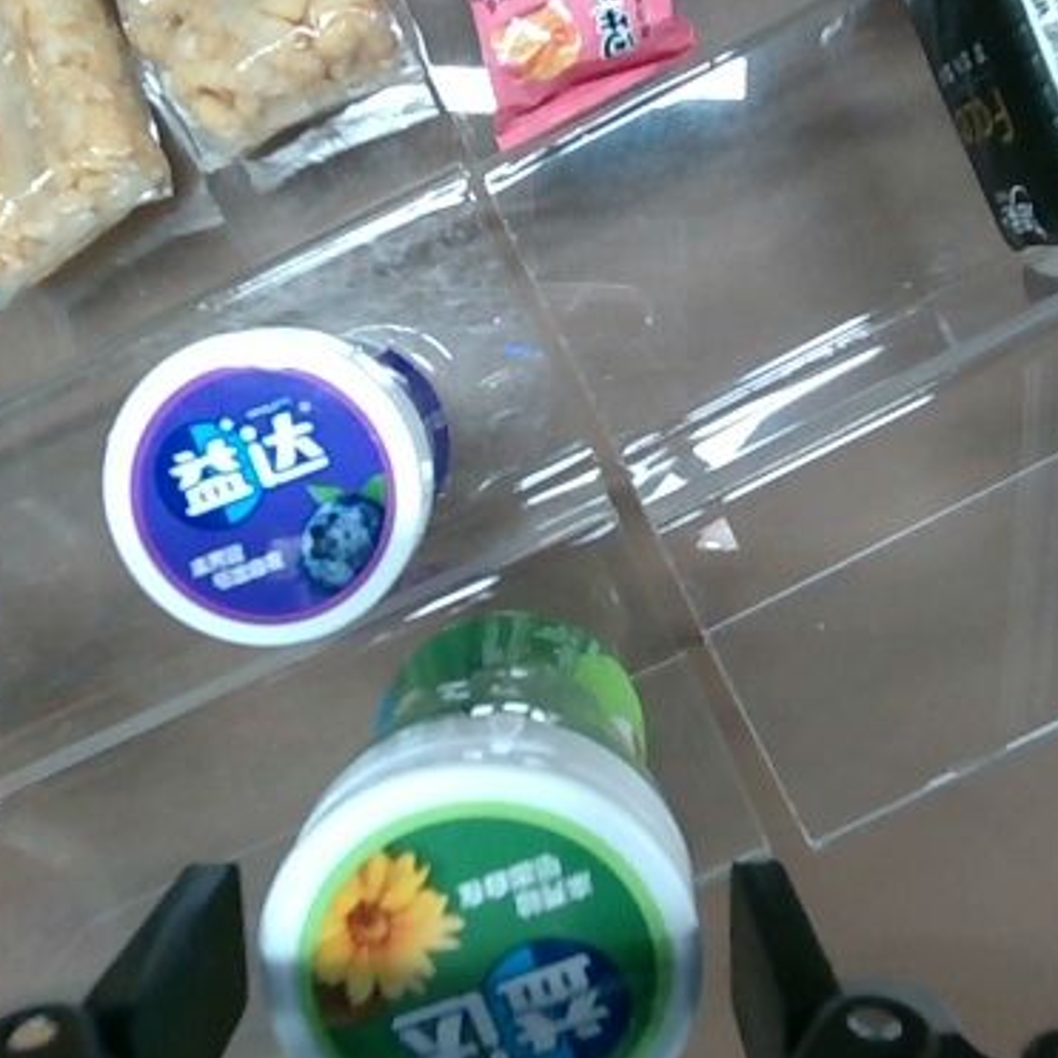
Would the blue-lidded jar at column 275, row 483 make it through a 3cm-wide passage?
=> No.
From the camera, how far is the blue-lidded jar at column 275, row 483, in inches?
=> The depth is 7.3in.
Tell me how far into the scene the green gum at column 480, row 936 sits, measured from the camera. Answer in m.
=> About 0.131m.
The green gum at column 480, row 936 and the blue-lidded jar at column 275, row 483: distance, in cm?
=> Best guess: 8.7cm.
